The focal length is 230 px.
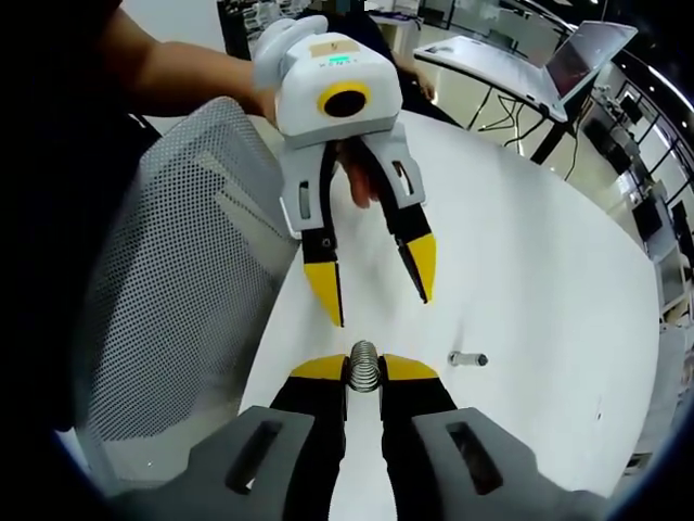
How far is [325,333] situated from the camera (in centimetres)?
21.9

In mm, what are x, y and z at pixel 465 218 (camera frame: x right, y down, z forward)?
(147, -53, 279)

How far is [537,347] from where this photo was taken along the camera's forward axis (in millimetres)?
210

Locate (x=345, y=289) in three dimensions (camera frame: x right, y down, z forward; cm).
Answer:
(-1.1, 3.2, 23.8)

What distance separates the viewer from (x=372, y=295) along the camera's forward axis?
23.6 cm

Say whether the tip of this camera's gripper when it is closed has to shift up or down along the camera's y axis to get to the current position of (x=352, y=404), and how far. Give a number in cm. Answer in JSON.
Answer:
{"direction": "down", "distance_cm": 7.9}

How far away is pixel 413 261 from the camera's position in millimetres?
153

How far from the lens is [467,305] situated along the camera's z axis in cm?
23.3

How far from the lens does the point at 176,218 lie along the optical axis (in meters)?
0.141

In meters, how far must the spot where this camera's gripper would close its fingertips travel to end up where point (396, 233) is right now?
0.086

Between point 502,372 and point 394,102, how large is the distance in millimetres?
280

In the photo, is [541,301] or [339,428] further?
[541,301]

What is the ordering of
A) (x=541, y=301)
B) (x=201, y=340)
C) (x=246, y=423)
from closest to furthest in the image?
(x=246, y=423) < (x=201, y=340) < (x=541, y=301)

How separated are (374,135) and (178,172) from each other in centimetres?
15.3

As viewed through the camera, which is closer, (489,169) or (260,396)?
(260,396)

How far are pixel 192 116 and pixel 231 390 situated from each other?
28.3 cm

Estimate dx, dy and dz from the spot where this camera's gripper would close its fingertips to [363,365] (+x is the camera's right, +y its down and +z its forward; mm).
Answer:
(0, -8, -18)

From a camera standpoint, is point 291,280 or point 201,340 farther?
point 291,280

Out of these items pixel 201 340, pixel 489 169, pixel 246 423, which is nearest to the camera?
pixel 246 423

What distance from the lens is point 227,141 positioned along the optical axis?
0.516 ft

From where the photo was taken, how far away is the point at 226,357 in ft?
0.681

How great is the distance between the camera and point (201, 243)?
0.560 ft

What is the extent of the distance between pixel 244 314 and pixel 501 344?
298 millimetres

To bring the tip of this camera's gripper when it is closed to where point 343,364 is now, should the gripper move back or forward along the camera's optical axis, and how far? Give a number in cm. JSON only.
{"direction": "back", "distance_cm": 2.1}

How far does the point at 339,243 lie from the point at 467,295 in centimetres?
15.8

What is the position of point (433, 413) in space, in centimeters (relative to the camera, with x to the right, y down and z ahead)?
(2.5, 4.9, 5.8)

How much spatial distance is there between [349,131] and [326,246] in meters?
0.077
